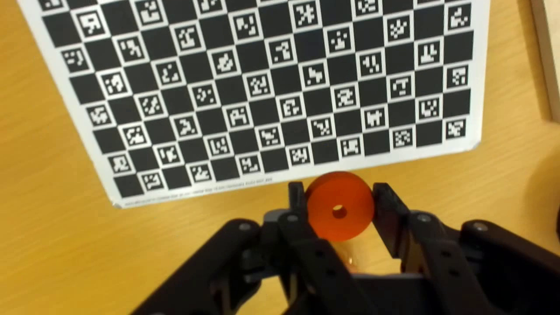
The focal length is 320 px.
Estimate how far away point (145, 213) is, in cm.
27.7
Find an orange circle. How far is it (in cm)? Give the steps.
Position in the image: (337, 194)
Opposite edges: (336, 172), (344, 241)
Apparent size = sqrt((344 - 336)**2 + (241 - 172)**2) = 69 px
Actual size ~ 3.7 cm
Distance from the camera = focal length * actual size / apparent size = 320 * 3.7 / 69 = 17.2 cm
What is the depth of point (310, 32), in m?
0.216
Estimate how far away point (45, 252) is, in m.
0.289
